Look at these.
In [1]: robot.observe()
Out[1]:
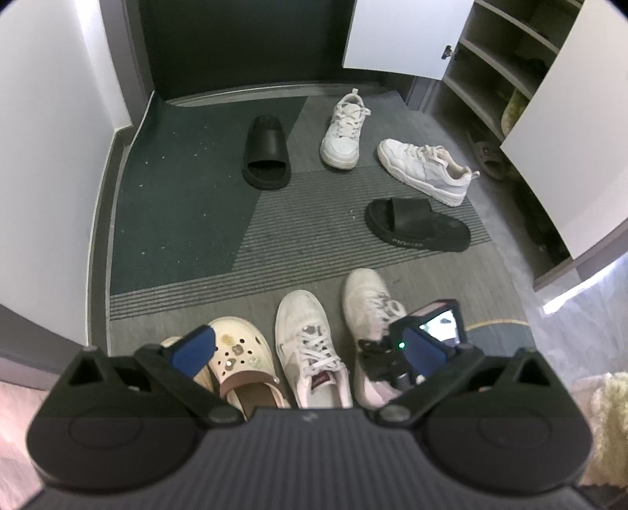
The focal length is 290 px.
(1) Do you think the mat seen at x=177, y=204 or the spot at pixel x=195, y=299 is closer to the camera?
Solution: spot at pixel x=195, y=299
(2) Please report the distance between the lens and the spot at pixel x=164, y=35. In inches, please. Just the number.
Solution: 24.7
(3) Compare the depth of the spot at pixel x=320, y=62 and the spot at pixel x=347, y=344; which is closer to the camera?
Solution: spot at pixel x=347, y=344
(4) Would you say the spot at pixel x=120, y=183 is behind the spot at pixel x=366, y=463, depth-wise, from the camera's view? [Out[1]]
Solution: yep
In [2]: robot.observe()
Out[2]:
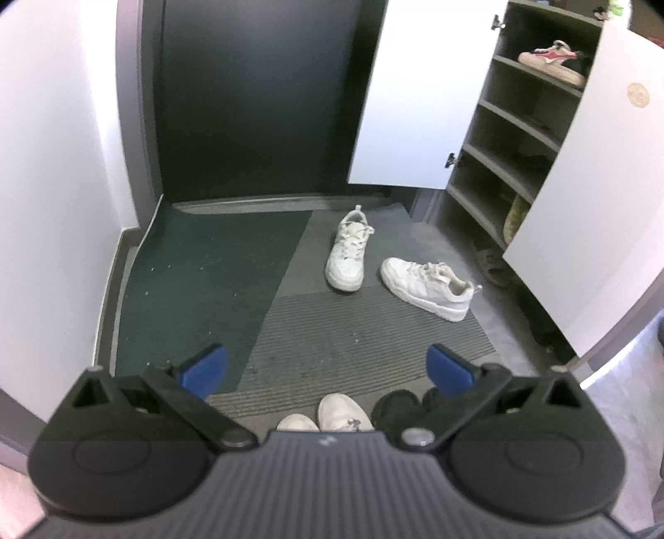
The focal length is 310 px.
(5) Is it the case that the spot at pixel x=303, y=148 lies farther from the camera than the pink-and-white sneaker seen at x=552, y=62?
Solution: yep
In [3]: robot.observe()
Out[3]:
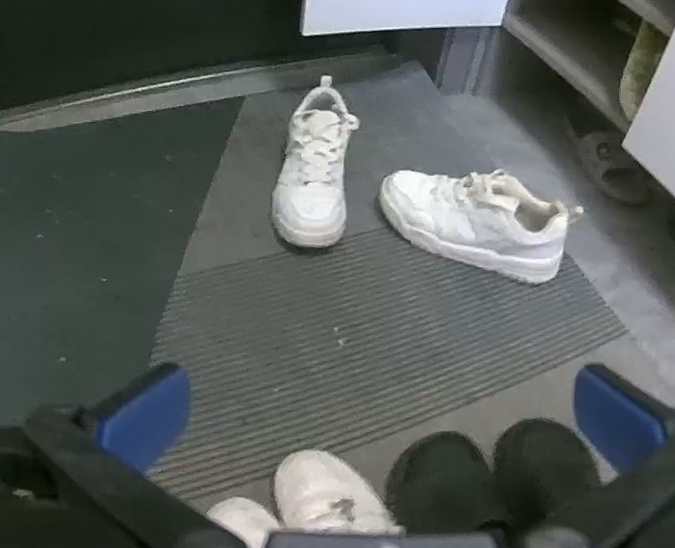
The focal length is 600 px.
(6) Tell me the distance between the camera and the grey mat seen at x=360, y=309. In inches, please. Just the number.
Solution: 31.0
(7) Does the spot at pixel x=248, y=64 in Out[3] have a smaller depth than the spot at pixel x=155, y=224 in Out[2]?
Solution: nope
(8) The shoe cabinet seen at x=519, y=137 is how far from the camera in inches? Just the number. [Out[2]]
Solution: 37.6
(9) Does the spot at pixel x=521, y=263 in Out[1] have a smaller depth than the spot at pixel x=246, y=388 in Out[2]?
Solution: nope
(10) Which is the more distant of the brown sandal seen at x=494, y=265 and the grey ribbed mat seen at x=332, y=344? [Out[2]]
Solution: brown sandal
